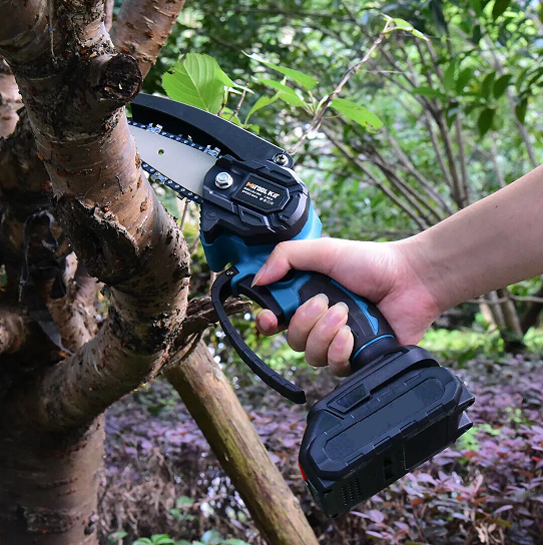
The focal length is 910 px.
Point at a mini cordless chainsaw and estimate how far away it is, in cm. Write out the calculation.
Position in the image: (242, 238)
Opposite edges: (158, 97), (408, 470)
Span in the image = sqrt((408 - 158)**2 + (470 - 97)**2) = 449 px
Actual span ~ 29.0 cm
Distance = focal length * actual span / span in the image = 910 * 29.0 / 449 = 58.8 cm
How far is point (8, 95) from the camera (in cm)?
75.9
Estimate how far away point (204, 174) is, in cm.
62.3
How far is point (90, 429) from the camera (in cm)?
77.7
